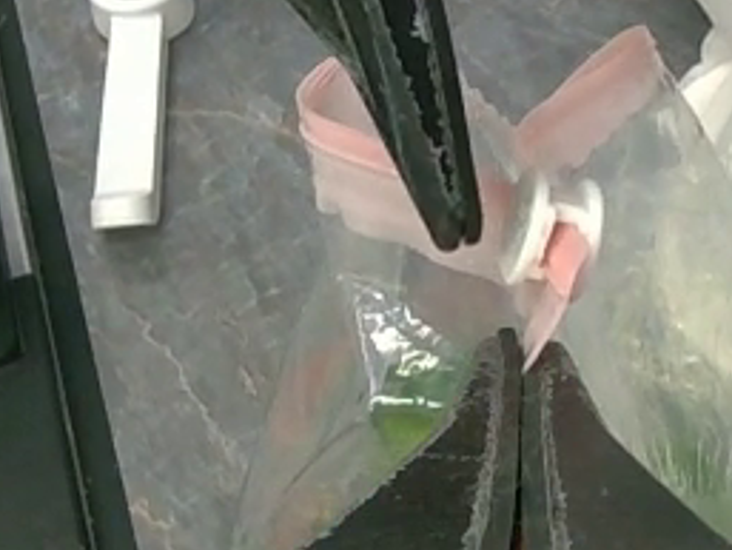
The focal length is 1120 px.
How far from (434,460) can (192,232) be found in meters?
0.502

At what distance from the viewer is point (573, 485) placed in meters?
0.095

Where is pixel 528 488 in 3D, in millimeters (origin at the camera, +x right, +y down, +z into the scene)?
(14, 19, 97)

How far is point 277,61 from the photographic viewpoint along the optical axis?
0.666m

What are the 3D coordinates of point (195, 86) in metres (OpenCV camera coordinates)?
(-0.097, -0.109, 0.662)

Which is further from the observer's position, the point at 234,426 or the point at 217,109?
the point at 217,109

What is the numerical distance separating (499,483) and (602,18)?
0.601 metres

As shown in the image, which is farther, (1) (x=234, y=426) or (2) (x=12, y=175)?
(2) (x=12, y=175)

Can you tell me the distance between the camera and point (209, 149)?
0.630m

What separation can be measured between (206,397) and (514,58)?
267 millimetres

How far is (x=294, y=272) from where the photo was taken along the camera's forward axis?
0.572 meters

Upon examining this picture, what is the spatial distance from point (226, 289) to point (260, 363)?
1.91 inches

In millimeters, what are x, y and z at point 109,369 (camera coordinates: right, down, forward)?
(-118, 44, 551)

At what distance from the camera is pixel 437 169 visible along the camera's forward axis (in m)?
0.127

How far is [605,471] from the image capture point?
98 millimetres

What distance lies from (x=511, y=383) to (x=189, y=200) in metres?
0.495

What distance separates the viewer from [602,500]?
92mm

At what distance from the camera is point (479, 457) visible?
0.342 feet

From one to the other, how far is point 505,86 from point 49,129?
25.8 centimetres

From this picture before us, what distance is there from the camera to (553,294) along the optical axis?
5.67 inches
